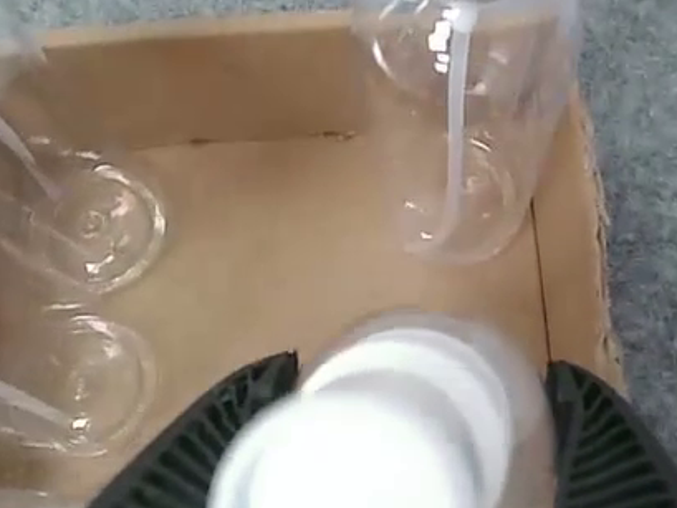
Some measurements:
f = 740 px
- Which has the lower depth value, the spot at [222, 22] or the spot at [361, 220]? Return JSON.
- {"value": "spot at [222, 22]"}
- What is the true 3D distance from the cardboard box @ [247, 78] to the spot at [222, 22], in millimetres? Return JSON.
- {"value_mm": 20}
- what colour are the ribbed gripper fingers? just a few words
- black
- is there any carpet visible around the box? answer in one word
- yes
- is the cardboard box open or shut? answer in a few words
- open
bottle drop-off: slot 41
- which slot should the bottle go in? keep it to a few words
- slot 41
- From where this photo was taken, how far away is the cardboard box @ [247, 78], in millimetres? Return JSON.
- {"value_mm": 220}
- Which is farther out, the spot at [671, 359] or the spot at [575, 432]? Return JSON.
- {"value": "spot at [671, 359]"}
